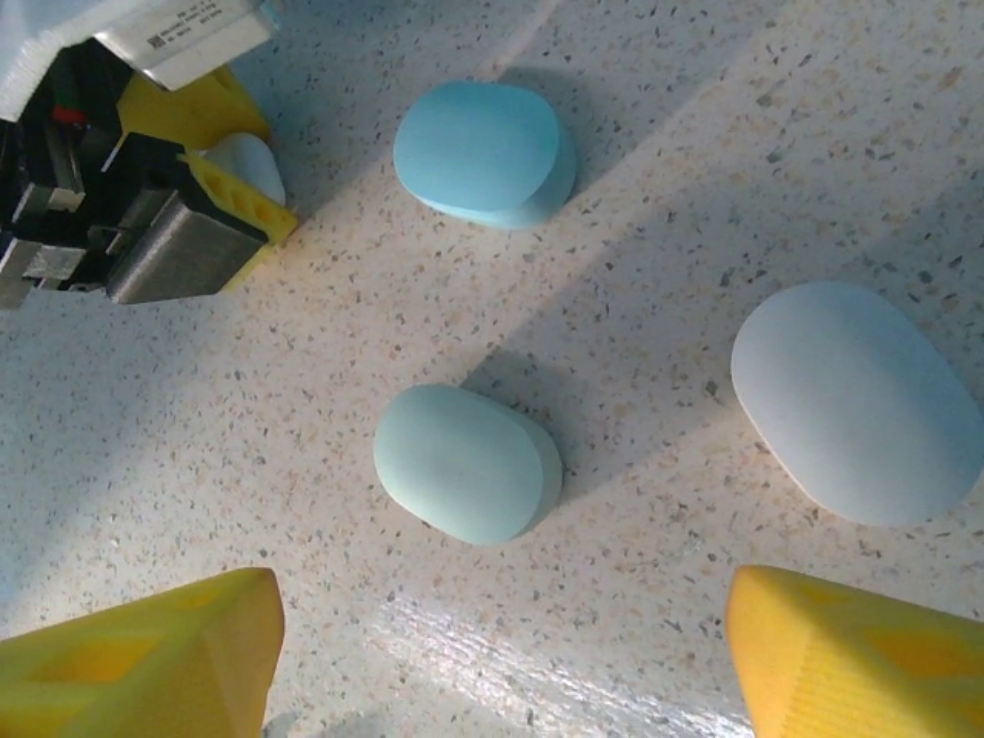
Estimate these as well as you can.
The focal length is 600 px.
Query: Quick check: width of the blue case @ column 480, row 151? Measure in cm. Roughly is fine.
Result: 4 centimetres
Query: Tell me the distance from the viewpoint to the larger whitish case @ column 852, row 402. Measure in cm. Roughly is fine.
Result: 13 centimetres
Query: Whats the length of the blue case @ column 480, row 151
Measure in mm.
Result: 61 millimetres
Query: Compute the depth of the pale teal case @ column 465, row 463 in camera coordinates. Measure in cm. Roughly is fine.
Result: 17 centimetres
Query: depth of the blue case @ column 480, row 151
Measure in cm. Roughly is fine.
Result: 18 centimetres
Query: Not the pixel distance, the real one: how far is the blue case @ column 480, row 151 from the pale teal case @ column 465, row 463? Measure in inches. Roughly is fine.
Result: 4 inches
